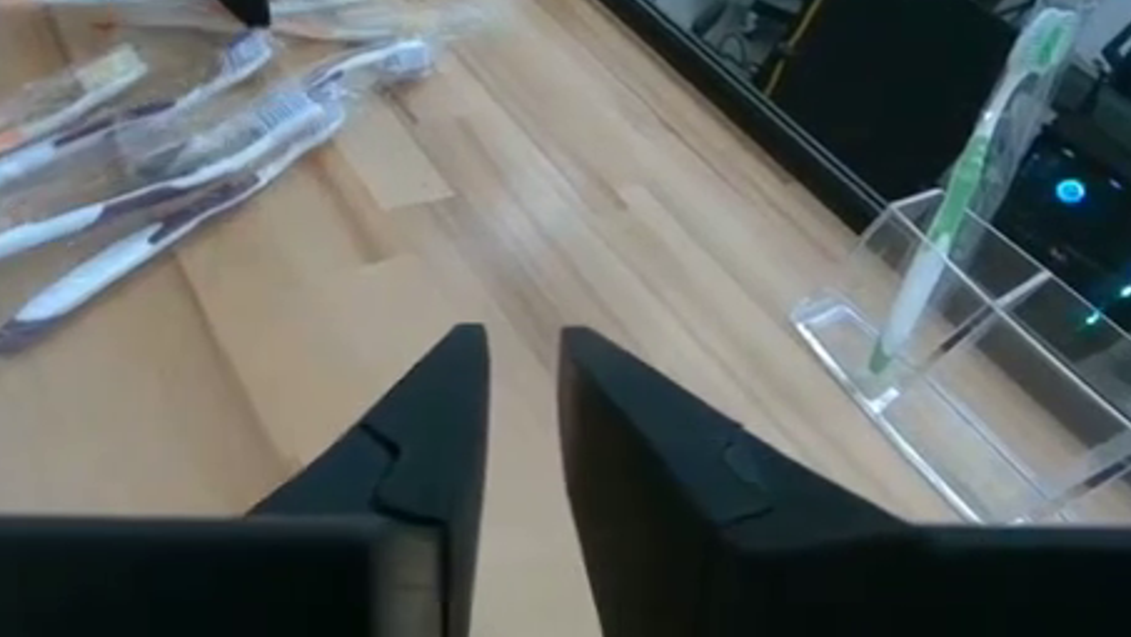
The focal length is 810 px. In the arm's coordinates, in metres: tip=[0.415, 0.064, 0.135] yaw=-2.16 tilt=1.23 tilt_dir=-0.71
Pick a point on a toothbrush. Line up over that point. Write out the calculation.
Toothbrush: at (1042, 51)
Spot straight below the gripper: below the picture
Error right in the picture: about 0.271 m
Error up in the picture: about 0.256 m
Picture right, in the arm's axes = (cos(yaw), sin(yaw)) = (cos(-2.16), sin(-2.16)) = (-0.556, -0.831)
Picture up, in the arm's axes = (-sin(yaw), cos(yaw)) = (0.831, -0.556)
Move = error right * picture right + error up * picture up = 0.271 * (-0.556, -0.831) + 0.256 * (0.831, -0.556) = (0.062, -0.368) m
Goal = tip + move = (0.415, 0.064) + (0.062, -0.368) = (0.477, -0.304) m
Length of the move = sqrt(0.062^2 + (-0.368)^2) = 0.373 m
Already lined up (within 0.02 m)? 0.373 >= 0.02, so no
